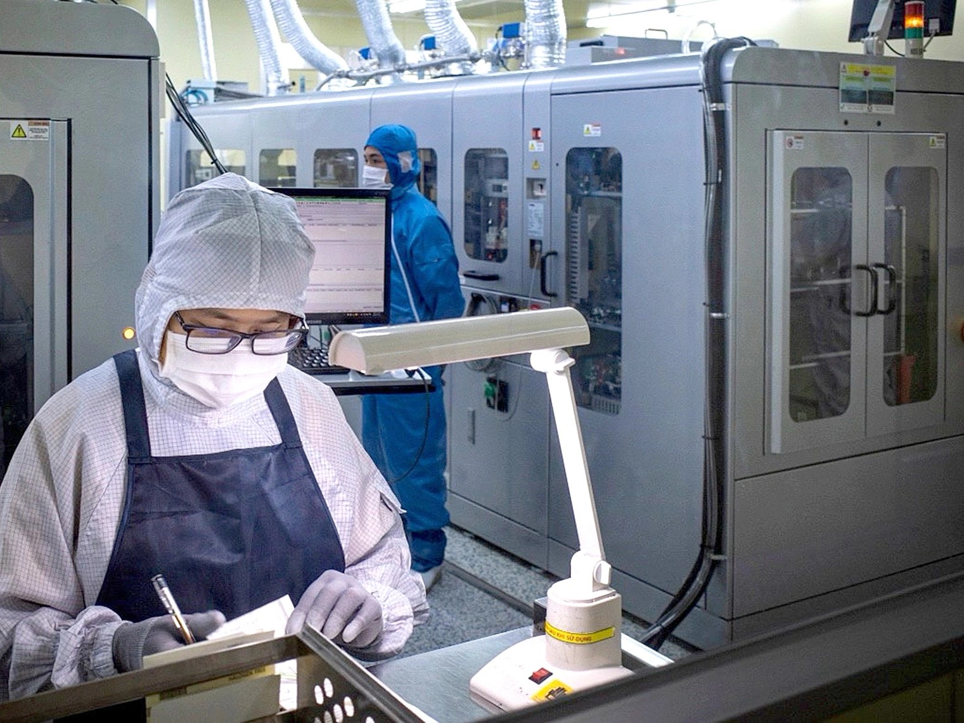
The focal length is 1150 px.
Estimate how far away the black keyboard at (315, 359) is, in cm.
292.2
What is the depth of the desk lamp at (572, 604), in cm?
110.5
